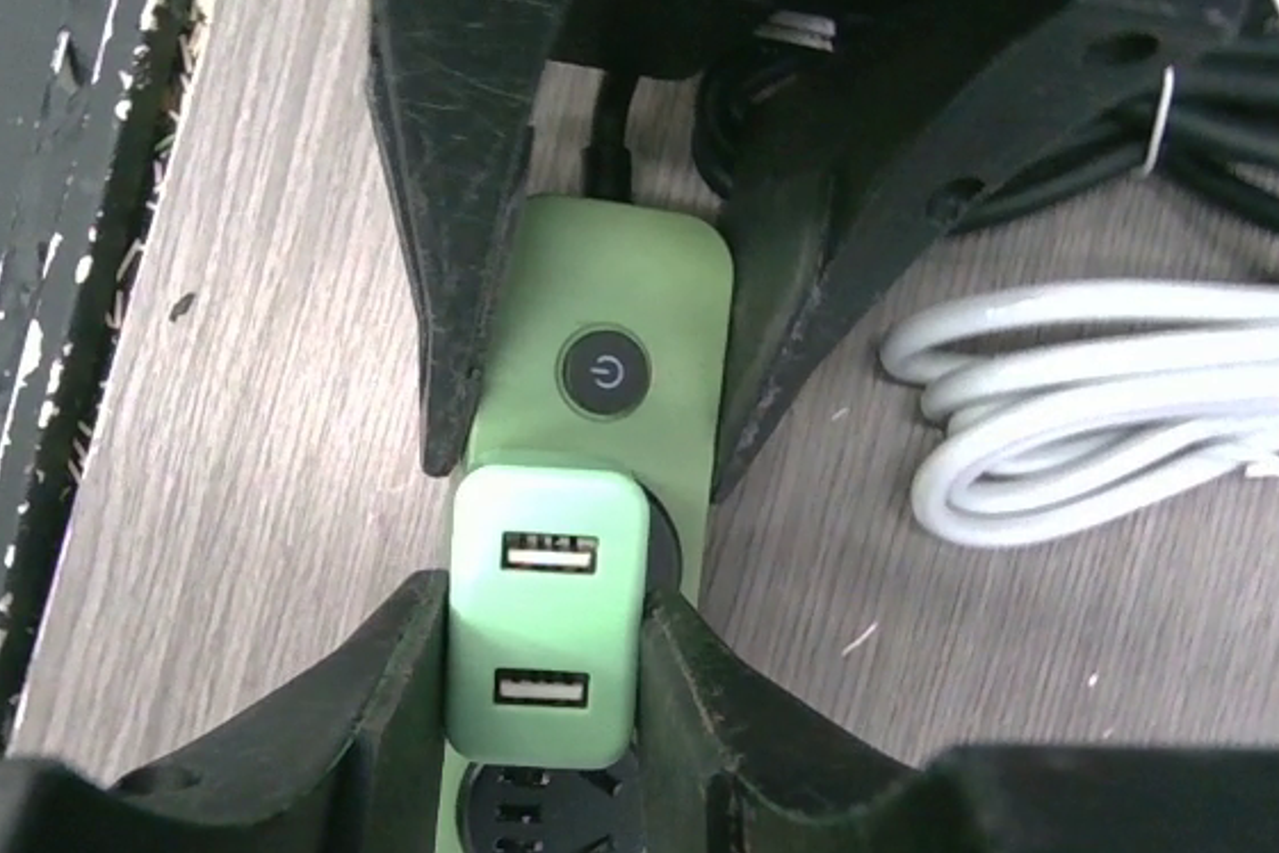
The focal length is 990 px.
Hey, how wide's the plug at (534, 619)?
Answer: ~1.0 in
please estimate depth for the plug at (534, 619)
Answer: ~5.1 in
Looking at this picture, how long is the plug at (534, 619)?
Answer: ~1.5 in
